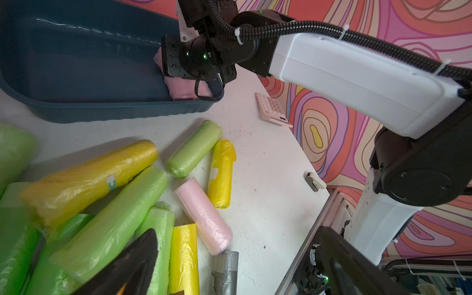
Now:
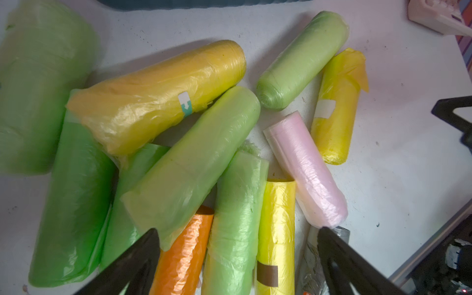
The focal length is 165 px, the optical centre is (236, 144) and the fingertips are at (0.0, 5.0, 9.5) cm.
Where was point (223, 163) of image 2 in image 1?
[140, 218]
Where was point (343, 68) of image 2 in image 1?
[221, 149]
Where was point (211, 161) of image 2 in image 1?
[129, 217]
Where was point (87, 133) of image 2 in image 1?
[22, 213]
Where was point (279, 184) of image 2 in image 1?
[182, 227]
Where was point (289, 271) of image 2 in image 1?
[194, 291]
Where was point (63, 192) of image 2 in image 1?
out of view
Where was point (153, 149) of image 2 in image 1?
[80, 218]
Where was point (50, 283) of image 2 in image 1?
out of view
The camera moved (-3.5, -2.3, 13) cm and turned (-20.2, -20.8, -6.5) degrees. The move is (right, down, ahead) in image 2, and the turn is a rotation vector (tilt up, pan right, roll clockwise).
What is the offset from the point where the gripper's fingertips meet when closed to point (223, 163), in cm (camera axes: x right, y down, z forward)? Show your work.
Match in image 1: (140, 218)
Lens distortion: small, but non-square pixels can throw off triangulation
Estimated depth: about 15.8 cm
Right of the camera = (x - centre x) * depth / focal length = (223 - 236) * 15.8 / 165 = -1.2 cm
Down from the camera = (y - centre y) * depth / focal length = (163 - 144) * 15.8 / 165 = 1.8 cm
From the fingertips = (right, down, depth) - fingertips = (-1.2, 1.8, 15.8) - (0.0, 5.0, 9.5) = (-1.2, -3.2, 6.3) cm
Between the fingers? no
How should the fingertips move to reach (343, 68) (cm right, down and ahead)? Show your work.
Match in image 1: (221, 149)
Lens distortion: small
Corrected for the turn = (221, 149) rotated by (20.2, 20.8, 6.5) degrees = (287, 89)
Parallax in x = 287 - 343 = -56 px
Pixels from centre = 287 - 236 = 51 px
Depth = (focal length * move right - pixels from centre * move ahead) / parallax = (165 * (-3.5) - 51 * 13) / (-56) = (-577.5 - 663) / (-56) = -1240.5 / (-56) = 22.2 cm
Right of the camera: about 14.4 cm
Down from the camera: about -9.6 cm
From the fingertips = (right, down, depth) - fingertips = (14.4, -9.6, 22.2) - (0.0, 5.0, 9.5) = (14.4, -14.6, 12.7) cm
Between the fingers? no
